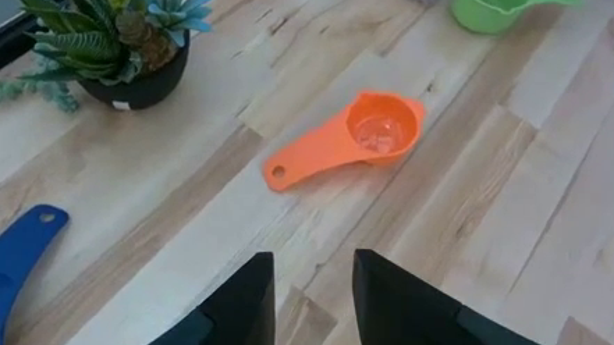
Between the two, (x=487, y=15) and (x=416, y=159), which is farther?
(x=487, y=15)

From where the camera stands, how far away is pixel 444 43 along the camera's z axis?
1.564ft

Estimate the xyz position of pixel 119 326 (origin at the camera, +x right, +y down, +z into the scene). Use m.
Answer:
(-0.129, 0.105, 0.293)

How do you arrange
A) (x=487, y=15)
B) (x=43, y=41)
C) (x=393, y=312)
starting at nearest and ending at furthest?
1. (x=393, y=312)
2. (x=43, y=41)
3. (x=487, y=15)

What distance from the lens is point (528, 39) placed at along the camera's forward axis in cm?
49.8

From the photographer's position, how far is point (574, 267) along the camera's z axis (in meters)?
0.369

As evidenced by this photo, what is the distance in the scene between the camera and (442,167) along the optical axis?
399 millimetres

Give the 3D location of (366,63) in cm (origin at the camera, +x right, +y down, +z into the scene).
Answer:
(5.7, -10.5, 44.8)

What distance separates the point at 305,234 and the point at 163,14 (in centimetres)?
18.9

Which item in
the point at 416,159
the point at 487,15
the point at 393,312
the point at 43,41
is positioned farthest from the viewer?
the point at 487,15

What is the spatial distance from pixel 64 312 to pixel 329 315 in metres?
0.184

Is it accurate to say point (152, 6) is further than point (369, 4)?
No

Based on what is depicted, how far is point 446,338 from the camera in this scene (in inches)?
2.54

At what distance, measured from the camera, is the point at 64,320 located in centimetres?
28.9

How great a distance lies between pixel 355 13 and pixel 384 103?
5.62 inches

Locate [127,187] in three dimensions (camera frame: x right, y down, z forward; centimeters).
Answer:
(-14.2, 1.2, 34.5)

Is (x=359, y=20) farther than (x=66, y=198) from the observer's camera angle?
Yes

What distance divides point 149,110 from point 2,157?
0.402 ft

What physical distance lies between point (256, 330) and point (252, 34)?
1.354 feet

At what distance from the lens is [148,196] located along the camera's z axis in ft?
1.128

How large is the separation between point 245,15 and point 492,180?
28.1cm

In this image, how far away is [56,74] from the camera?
11.93 inches

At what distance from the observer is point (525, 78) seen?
0.469 m
